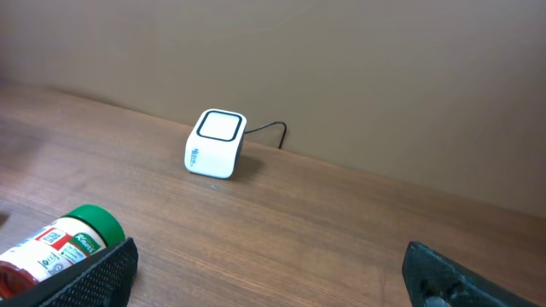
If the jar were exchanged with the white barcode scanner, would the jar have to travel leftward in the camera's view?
no
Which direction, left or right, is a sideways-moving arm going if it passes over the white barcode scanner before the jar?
left
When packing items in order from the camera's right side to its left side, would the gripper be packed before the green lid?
yes
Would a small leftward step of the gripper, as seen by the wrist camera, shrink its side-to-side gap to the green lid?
yes
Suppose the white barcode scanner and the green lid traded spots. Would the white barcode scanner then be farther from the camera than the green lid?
no
